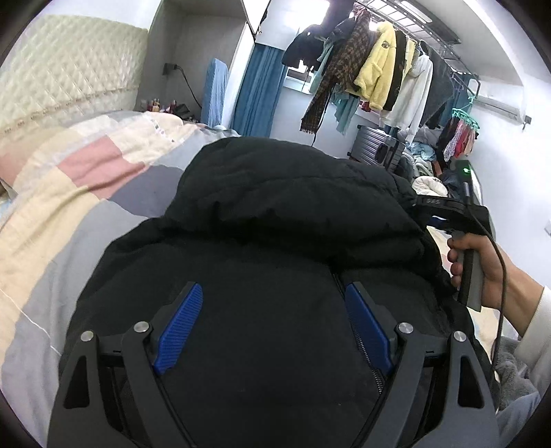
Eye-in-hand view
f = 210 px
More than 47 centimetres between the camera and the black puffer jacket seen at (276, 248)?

No

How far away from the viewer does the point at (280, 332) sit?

16.7 centimetres

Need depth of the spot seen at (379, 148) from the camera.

170.1 centimetres

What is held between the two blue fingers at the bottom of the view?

Nothing visible

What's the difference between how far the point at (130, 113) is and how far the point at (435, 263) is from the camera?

22.5 centimetres

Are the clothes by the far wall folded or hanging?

Hanging from a rail

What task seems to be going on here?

Arranging or folding a black garment on a bed

